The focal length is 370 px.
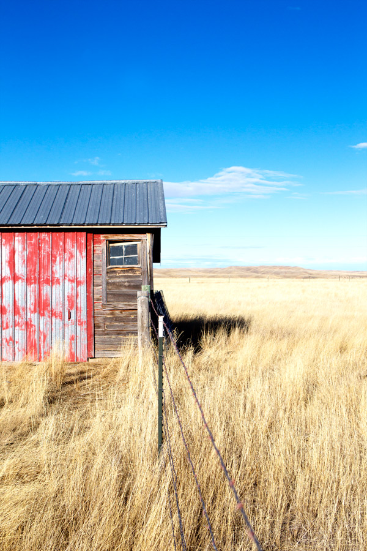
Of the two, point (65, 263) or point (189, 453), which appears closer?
point (189, 453)

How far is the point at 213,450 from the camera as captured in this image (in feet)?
11.5

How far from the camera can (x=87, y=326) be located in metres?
8.22

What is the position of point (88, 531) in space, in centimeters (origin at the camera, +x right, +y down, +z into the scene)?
(-67, 182, 261)

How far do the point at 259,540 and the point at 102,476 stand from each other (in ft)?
4.49

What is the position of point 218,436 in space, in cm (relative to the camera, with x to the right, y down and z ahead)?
(36, 166, 377)

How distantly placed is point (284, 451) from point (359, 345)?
5.99 metres

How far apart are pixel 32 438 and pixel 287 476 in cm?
277

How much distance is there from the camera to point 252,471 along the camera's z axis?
3.50 meters

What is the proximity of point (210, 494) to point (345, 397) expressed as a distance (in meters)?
3.05

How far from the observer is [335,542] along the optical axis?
2.72 m

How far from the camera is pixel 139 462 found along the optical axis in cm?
338

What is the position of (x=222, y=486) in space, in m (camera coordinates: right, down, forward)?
(0.33, 1.79, 3.10)

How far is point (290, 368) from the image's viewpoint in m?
6.45

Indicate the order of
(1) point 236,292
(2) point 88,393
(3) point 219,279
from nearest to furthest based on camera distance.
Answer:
(2) point 88,393 → (1) point 236,292 → (3) point 219,279

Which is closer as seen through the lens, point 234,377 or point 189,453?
point 189,453

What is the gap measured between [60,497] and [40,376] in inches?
158

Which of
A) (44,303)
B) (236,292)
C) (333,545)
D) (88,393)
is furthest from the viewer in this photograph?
(236,292)

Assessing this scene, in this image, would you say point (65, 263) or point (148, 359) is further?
point (65, 263)

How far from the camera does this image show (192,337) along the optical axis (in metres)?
9.95

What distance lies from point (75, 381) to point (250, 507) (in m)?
4.48

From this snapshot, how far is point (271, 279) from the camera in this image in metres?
67.7

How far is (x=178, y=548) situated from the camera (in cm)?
252
